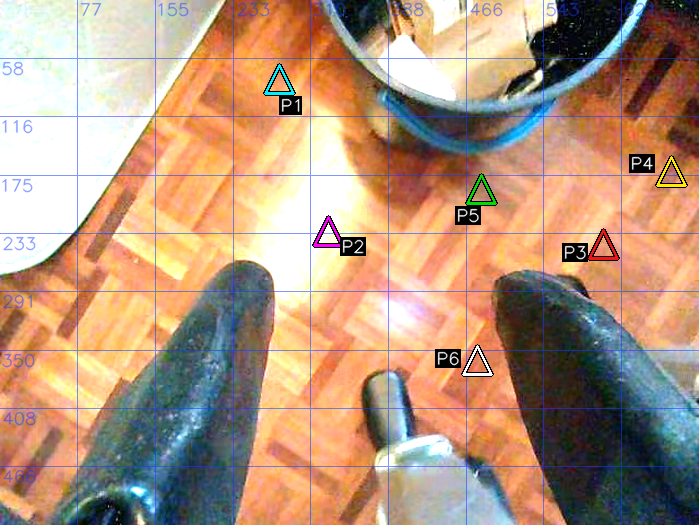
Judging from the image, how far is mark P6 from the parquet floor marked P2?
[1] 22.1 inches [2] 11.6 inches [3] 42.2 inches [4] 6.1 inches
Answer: 2
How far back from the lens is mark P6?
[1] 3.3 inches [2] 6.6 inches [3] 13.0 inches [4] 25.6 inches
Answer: 4
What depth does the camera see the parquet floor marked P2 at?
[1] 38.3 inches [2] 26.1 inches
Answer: 2
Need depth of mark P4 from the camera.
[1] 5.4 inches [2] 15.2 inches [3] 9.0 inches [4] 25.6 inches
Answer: 4
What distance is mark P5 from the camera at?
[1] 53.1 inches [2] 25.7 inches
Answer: 2
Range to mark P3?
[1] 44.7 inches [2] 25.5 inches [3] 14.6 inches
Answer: 2
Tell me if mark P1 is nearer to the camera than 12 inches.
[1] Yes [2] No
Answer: 2
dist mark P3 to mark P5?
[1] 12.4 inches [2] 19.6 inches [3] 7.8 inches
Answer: 3
